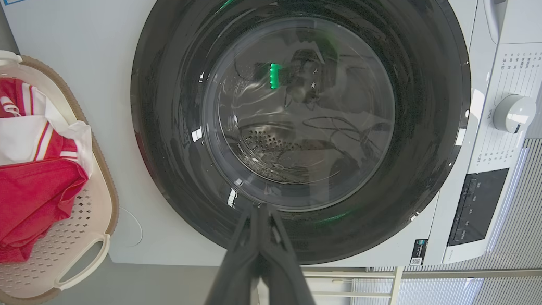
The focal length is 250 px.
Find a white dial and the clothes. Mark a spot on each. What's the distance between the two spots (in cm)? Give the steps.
White dial: at (515, 111), depth ≈ 31.1 cm
Clothes: at (2, 203), depth ≈ 29.8 cm
Offset across the image ≈ 65.8 cm
Depth offset = 31.1 − 29.8 = 1.3 cm
Total distance = √(offset across the image² + depth offset²) = √(65.8² + 1.3²) = 65.8 cm
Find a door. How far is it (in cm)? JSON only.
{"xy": [298, 114], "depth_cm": 38.9}
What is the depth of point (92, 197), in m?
0.425
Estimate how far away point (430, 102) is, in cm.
31.0
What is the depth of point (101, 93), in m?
0.393
